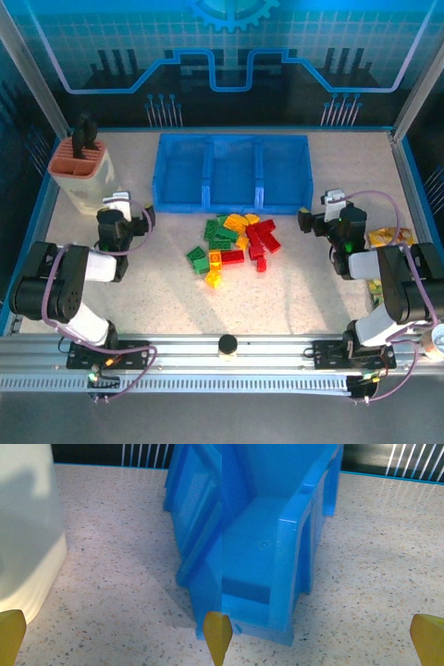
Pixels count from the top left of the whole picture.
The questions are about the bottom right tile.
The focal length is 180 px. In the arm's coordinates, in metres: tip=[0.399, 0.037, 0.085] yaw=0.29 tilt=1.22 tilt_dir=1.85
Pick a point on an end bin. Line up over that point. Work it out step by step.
End bin: pixel (238, 559)
Where the gripper would land: (316, 662)
Gap right in the image ~ -0.093 m
Gap up in the image ~ 0.106 m
Image right, in the arm's axes = (cos(yaw), sin(yaw)) = (cos(0.29), sin(0.29)) = (0.958, 0.286)
Image up, in the arm's axes = (-sin(yaw), cos(yaw)) = (-0.286, 0.958)
Move = gap right * image right + gap up * image up = -0.093 * (0.958, 0.286) + 0.106 * (-0.286, 0.958) = (-0.119, 0.075) m
Goal = tip + move = (0.399, 0.037) + (-0.119, 0.075) = (0.280, 0.112) m
Distance to move = sqrt((-0.119)**2 + 0.075**2) = 0.141 m
Lined up before moving (within 0.02 m)? 0.141 >= 0.02, so no
